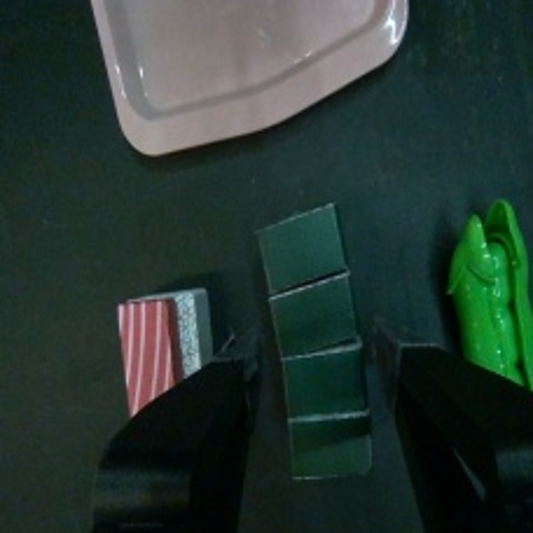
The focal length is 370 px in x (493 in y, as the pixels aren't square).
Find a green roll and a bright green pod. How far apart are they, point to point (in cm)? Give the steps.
Green roll: at (312, 340), depth ≈ 16.1 cm
Bright green pod: at (494, 293), depth ≈ 16.1 cm
Offset in the image plane ≈ 8.2 cm
Depth offset = 16.1 − 16.1 = 0.0 cm
Total distance = √(offset in the image plane² + depth offset²) = √(8.2² + 0.0²) = 8.2 cm
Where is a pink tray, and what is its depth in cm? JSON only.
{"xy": [237, 73], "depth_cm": 18.3}
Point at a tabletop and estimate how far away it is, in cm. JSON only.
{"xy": [71, 260], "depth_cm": 19.9}
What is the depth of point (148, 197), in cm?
19.4
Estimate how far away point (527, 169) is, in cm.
17.8
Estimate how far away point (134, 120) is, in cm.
18.3
